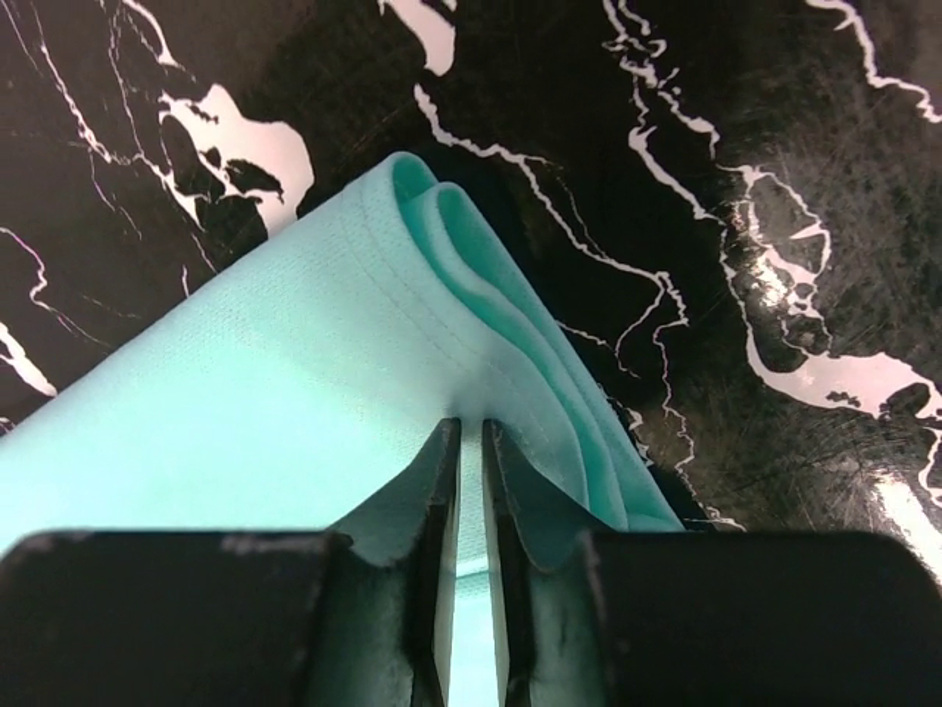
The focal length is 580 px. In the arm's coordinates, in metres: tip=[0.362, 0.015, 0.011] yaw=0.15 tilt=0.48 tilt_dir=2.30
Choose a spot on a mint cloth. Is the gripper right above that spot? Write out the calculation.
Mint cloth: at (286, 391)
Where the gripper would land: (470, 434)
Error right in the picture: about -0.053 m
Error up in the picture: about 0.006 m
Picture right, in the arm's axes = (cos(yaw), sin(yaw)) = (cos(0.15), sin(0.15)) = (0.989, 0.149)
Picture up, in the arm's axes = (-sin(yaw), cos(yaw)) = (-0.149, 0.989)
Move = error right * picture right + error up * picture up = -0.053 * (0.989, 0.149) + 0.006 * (-0.149, 0.989) = (-0.053, -0.002) m
Goal = tip + move = (0.362, 0.015) + (-0.053, -0.002) = (0.309, 0.013) m
Distance to move = sqrt((-0.053)^2 + (-0.002)^2) = 0.053 m
Lined up (within 0.02 m)? 0.053 >= 0.02, so no
